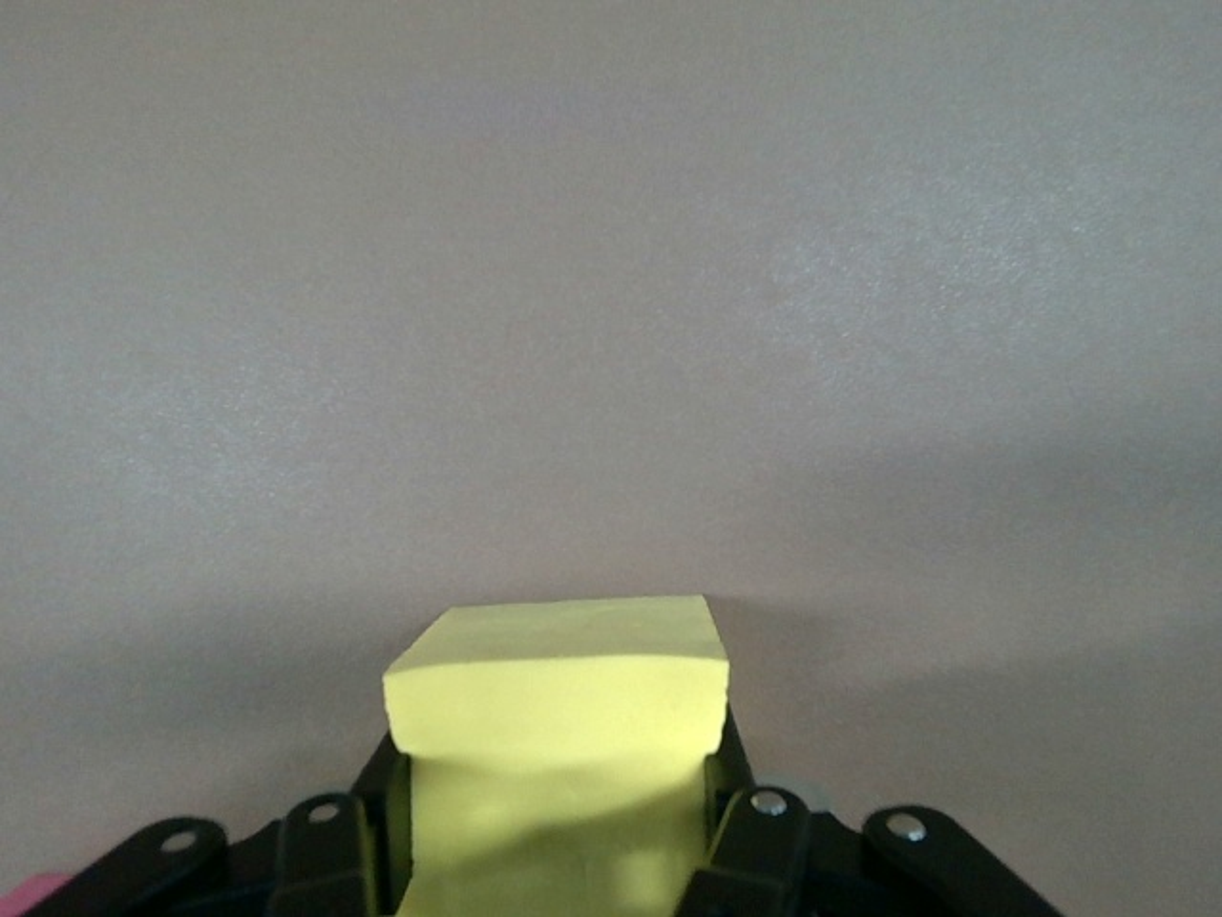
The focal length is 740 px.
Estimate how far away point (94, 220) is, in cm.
19.3
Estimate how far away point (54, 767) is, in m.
0.196
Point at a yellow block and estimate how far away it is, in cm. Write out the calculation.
Location: (558, 726)
Endpoints: (414, 766), (706, 755)
Span in pixels = sqrt((706 - 414)**2 + (766 - 755)**2) = 292 px
Actual span ~ 5.2 cm
Depth = focal length * actual span / span in pixels = 740 * 5.2 / 292 = 13.2 cm
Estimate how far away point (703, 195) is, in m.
0.186
